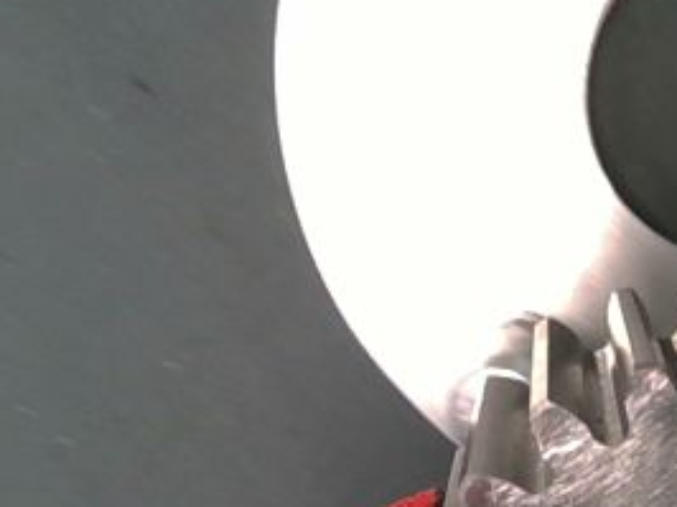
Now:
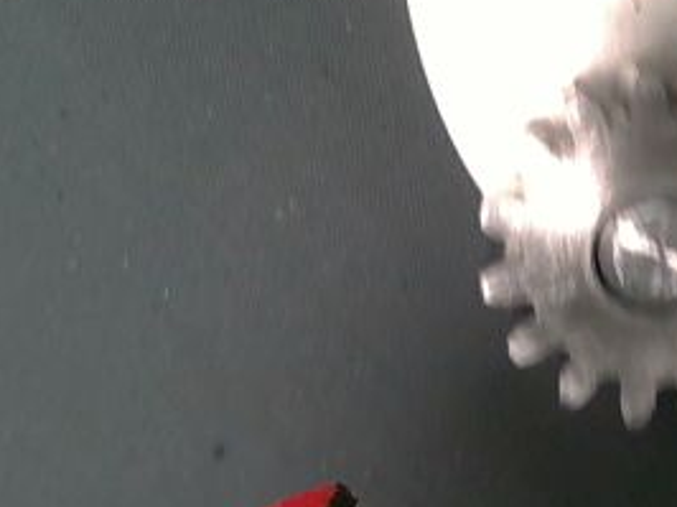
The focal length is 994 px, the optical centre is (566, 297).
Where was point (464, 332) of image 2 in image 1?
[354, 474]
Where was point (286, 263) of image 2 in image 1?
[179, 411]
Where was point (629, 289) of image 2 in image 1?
moved
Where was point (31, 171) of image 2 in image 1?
out of view
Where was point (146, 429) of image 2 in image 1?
out of view
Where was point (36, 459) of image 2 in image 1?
out of view
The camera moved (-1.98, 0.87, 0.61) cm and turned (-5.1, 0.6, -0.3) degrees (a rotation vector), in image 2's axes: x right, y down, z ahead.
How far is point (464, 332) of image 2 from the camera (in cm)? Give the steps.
Match in image 1: (354, 474)
Lens distortion: small
Corrected for the turn = (354, 474) rotated by (5.1, -0.6, 0.3) degrees = (345, 383)
Disparity in x = 345 - 464 = -119 px
Pixels from centre = 345 - 566 = -221 px
Depth = (focal length * move right - pixels from centre * move ahead) / disparity = (994 * (-1.98) - (-221) * 0.61) / (-119) = (-1968.12 - (-134.81)) / (-119) = -1833.31 / (-119) = 15.4 cm
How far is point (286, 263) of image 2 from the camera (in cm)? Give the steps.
Match in image 1: (179, 411)
Lens distortion: small
Corrected for the turn = (179, 411) rotated by (5.1, -0.6, 0.3) degrees = (169, 320)
Disparity in x = 169 - 286 = -117 px
Pixels from centre = 169 - 566 = -397 px
Depth = (focal length * move right - pixels from centre * move ahead) / disparity = (994 * (-1.98) - (-397) * 0.61) / (-117) = (-1968.12 - (-242.17)) / (-117) = -1725.95 / (-117) = 14.8 cm
